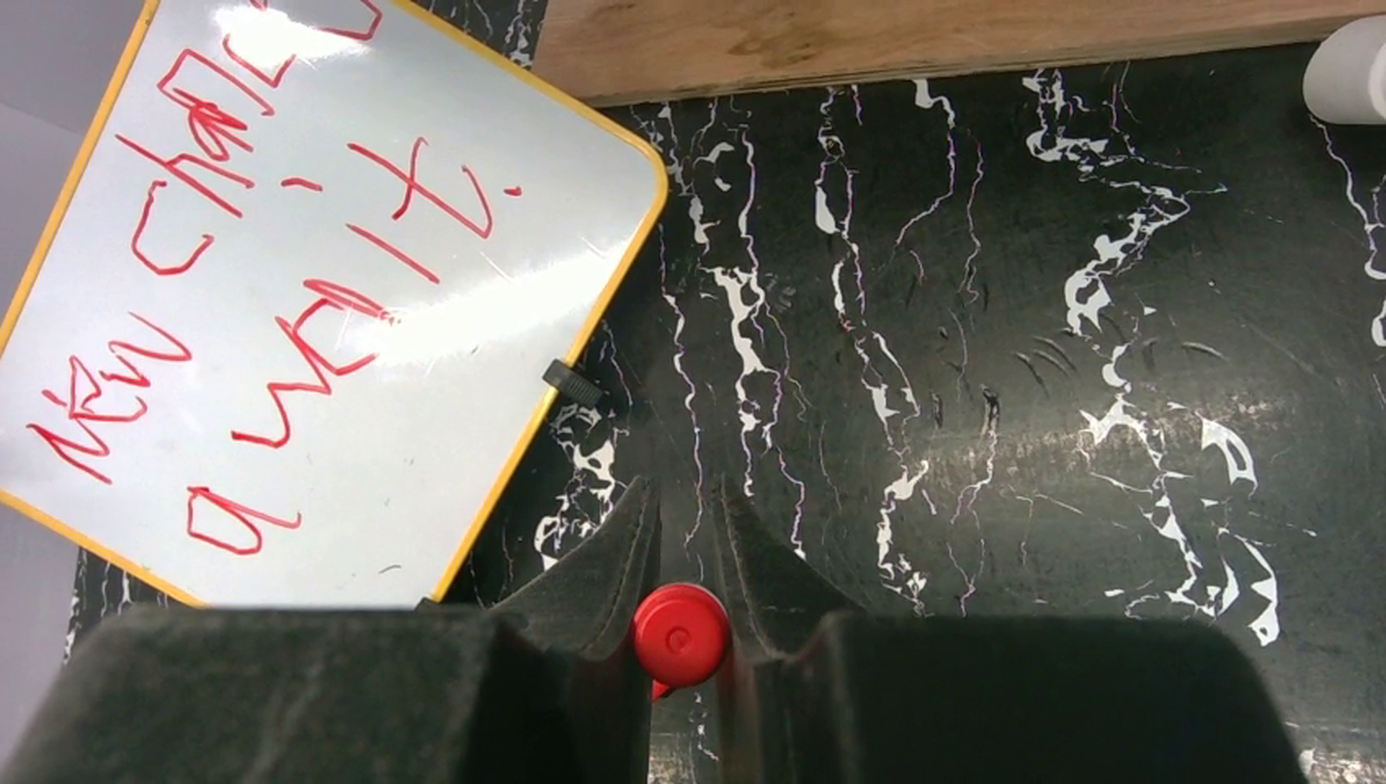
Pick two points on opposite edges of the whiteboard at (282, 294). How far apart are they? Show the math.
Real size ≈ 27.8 cm
Edges: (70, 175), (531, 434)
Size in pixels = √((531 - 70)² + (434 - 175)²) = 529 px
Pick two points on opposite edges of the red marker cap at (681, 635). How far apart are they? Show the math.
Real size ≈ 1.3 cm
Edges: (664, 587), (698, 681)
Size in pixels = √((698 - 664)² + (681 - 587)²) = 100 px
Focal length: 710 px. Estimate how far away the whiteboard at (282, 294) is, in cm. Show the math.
Depth = focal length · real size / size in pixels = 710 · 27.8 / 529 = 37.3 cm
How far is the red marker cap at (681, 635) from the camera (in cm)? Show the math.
Depth = focal length · real size / size in pixels = 710 · 1.3 / 100 = 9.2 cm
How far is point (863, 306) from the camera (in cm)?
33.1
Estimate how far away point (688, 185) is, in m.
0.395
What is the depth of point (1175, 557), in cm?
25.3
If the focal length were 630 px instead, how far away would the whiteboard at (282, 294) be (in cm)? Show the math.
Depth = focal length · real size / size in pixels = 630 · 27.8 / 529 = 33.1 cm
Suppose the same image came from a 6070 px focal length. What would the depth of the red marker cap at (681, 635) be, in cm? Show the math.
Depth = focal length · real size / size in pixels = 6070 · 1.3 / 100 = 78.9 cm
